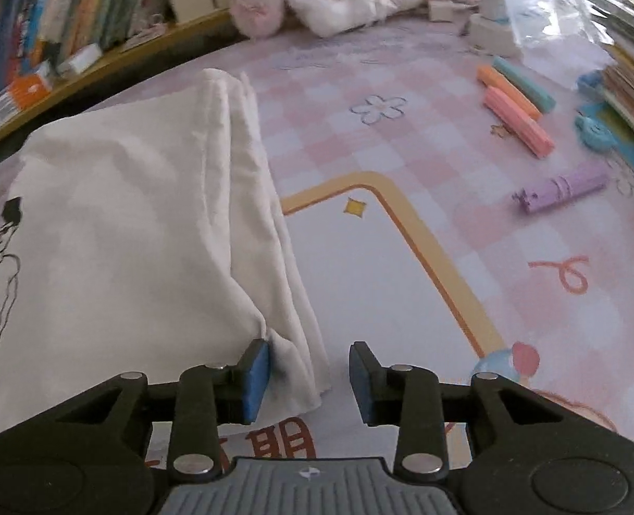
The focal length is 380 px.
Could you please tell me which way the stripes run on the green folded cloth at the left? The folded cloth at the left is actually off-white, and no stripes are visible on it.
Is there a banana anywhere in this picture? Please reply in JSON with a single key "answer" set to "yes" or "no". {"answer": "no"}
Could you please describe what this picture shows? A two-fingered black gripper is at a piece of pale fabric on a pink checked table covering, with colorful markers to the right and a row of books at the upper left.
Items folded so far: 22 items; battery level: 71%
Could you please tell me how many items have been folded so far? 22 items
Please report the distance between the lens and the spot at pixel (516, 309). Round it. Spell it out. seventeen centimetres
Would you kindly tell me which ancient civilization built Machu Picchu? Machu Picchu was built by the Inca civilization.
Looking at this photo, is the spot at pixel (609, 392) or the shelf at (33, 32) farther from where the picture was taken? the shelf at (33, 32)
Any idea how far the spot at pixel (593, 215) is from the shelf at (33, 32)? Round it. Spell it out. sixty-seven centimetres
